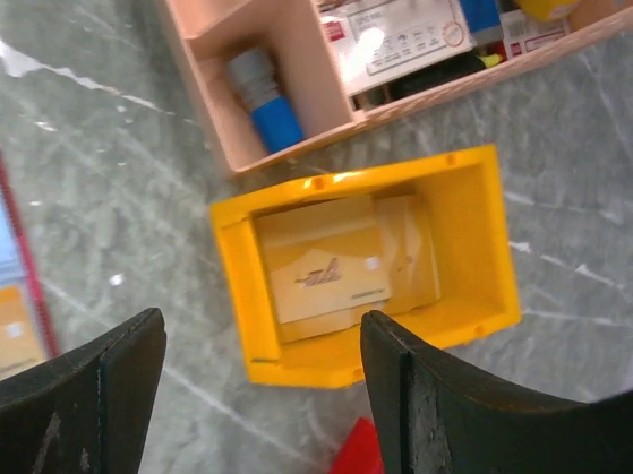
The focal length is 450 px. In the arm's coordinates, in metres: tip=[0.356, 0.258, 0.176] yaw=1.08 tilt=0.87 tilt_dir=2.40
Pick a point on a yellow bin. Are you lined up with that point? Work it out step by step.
Yellow bin: at (458, 184)
Going straight down, the gripper lands at: (206, 275)
Offset right in the image ≈ 0.166 m
Offset up in the image ≈ 0.063 m
Image right, in the arm's axes = (cos(yaw), sin(yaw)) = (cos(1.08), sin(1.08)) = (0.471, 0.882)
Image up, in the arm's axes = (-sin(yaw), cos(yaw)) = (-0.882, 0.471)
Move = offset right · image right + offset up · image up = 0.166 · (0.471, 0.882) + 0.063 · (-0.882, 0.471) = (0.023, 0.176) m
Target = tip + move = (0.356, 0.258) + (0.023, 0.176) = (0.379, 0.434) m
Length of the move = √(0.023² + 0.176²) = 0.177 m
Lined up (within 0.02 m)? 0.177 ≥ 0.02, so no
